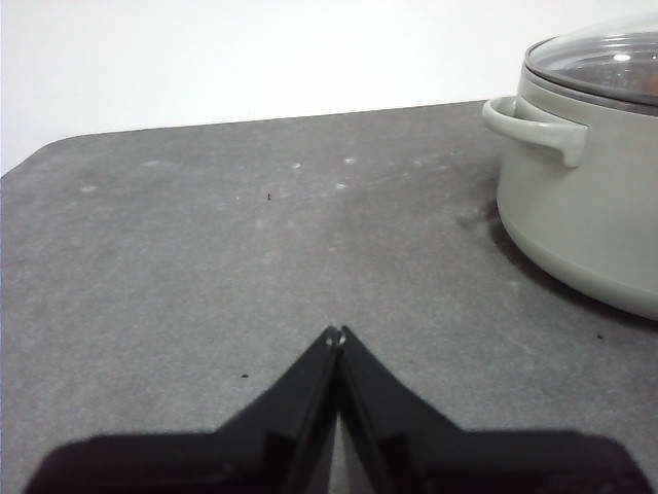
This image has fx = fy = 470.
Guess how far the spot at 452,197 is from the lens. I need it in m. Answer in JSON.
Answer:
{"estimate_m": 0.467}
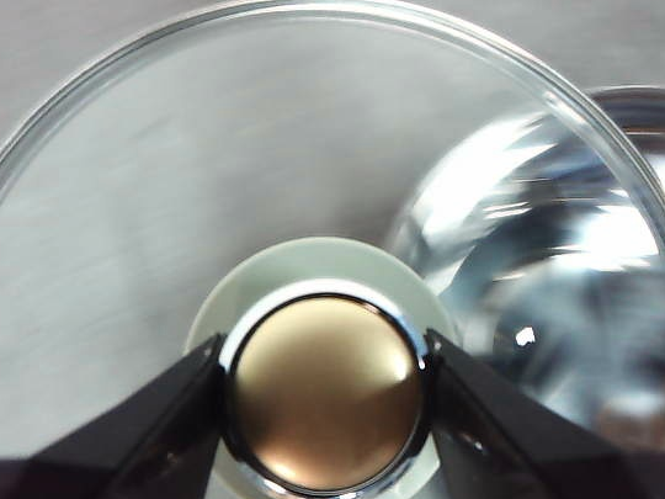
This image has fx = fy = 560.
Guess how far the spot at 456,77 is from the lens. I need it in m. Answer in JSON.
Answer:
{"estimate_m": 0.420}
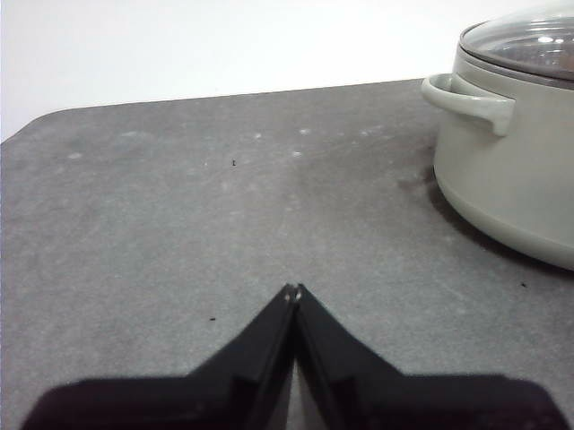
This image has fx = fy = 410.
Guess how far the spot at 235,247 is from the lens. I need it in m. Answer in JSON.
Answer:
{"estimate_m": 0.350}
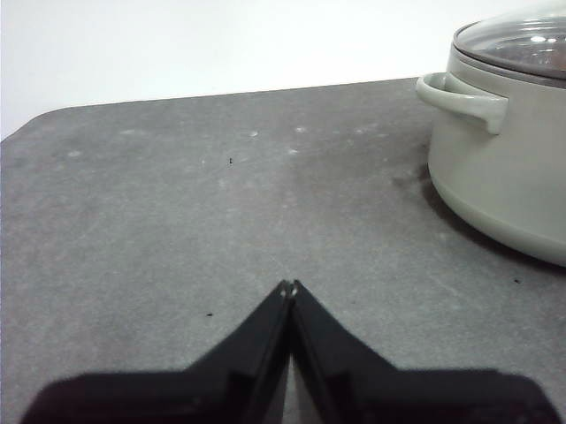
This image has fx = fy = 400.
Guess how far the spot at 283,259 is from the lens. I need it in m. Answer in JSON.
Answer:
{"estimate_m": 0.329}
